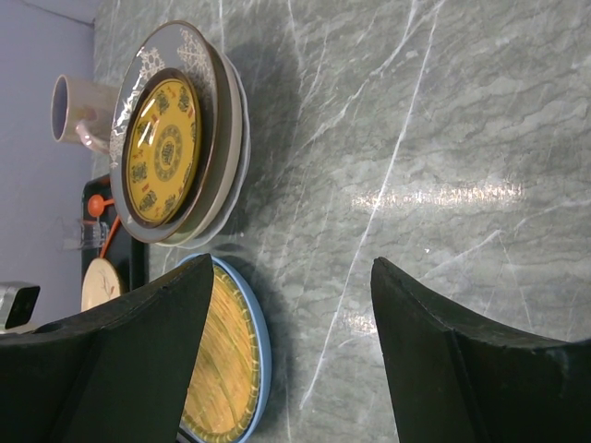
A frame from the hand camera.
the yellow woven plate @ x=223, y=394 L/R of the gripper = left
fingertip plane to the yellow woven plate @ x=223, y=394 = 0.014 m
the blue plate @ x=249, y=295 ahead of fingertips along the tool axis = 0.076 m
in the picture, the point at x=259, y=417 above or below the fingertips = below
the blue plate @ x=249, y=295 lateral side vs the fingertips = left
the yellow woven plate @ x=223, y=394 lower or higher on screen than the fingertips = lower
